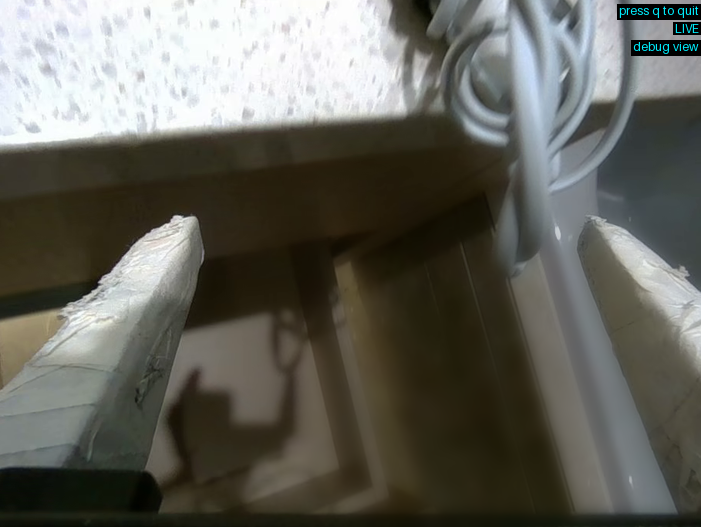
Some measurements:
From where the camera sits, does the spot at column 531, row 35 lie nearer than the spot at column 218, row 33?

yes

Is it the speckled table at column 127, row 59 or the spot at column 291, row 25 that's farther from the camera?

the spot at column 291, row 25

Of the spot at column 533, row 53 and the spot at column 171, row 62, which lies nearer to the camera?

the spot at column 533, row 53

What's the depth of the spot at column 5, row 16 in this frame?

~12.4 centimeters

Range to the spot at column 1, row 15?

~12.4 centimeters

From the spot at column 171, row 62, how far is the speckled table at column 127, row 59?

~1.2 centimeters

